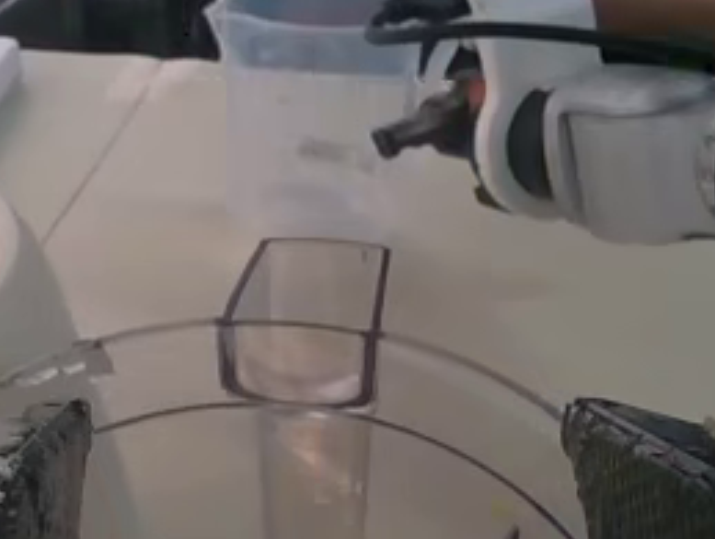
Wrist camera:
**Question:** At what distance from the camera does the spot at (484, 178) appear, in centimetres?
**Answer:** Estimated at 39.9 centimetres.

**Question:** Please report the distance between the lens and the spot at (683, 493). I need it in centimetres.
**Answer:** Its depth is about 7.8 centimetres.

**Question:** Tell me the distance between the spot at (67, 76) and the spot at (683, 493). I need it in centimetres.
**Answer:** approx 69.4 centimetres

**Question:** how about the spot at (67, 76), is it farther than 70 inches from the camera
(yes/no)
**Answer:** No

